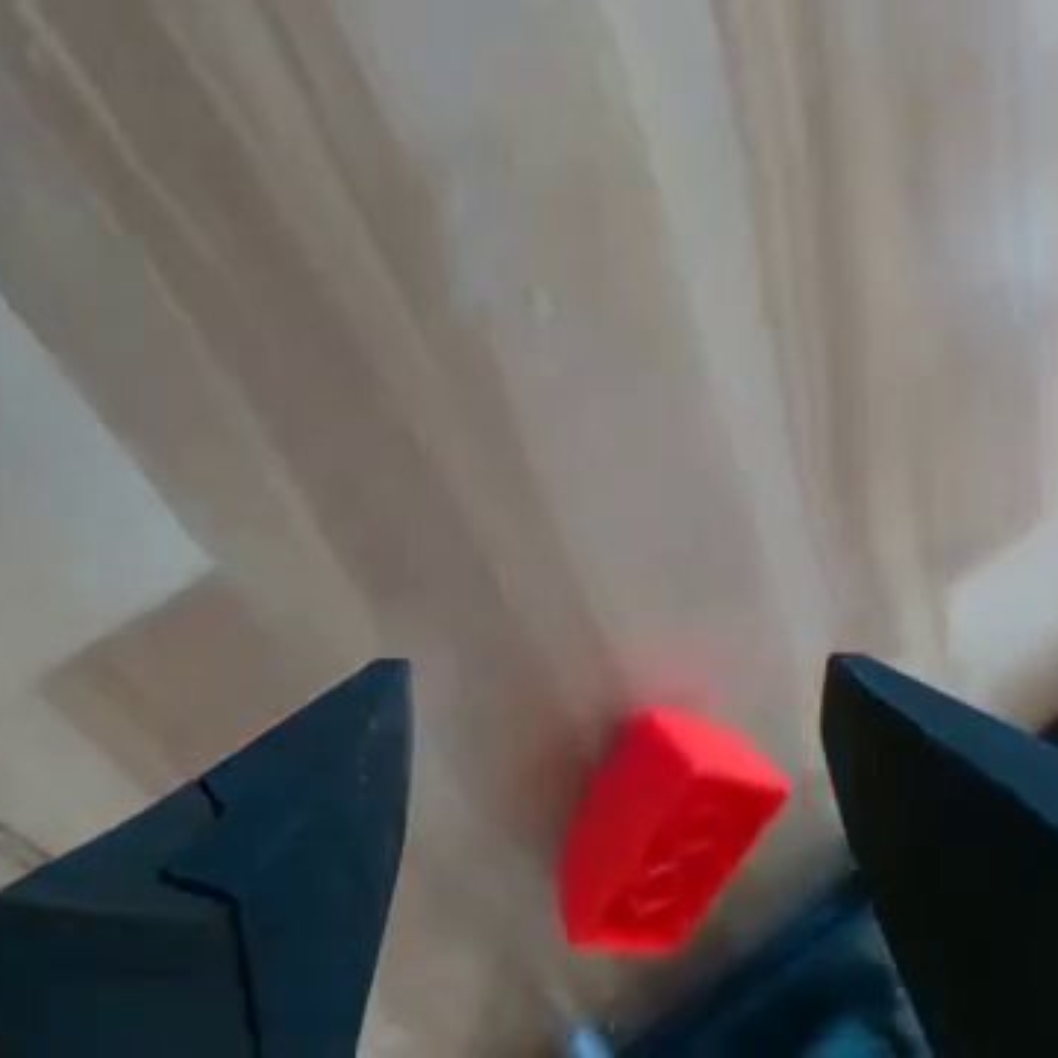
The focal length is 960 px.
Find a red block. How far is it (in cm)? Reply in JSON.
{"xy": [686, 794], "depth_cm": 19.2}
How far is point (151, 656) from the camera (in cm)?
15.1
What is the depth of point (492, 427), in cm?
16.0
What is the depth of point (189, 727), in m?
0.161
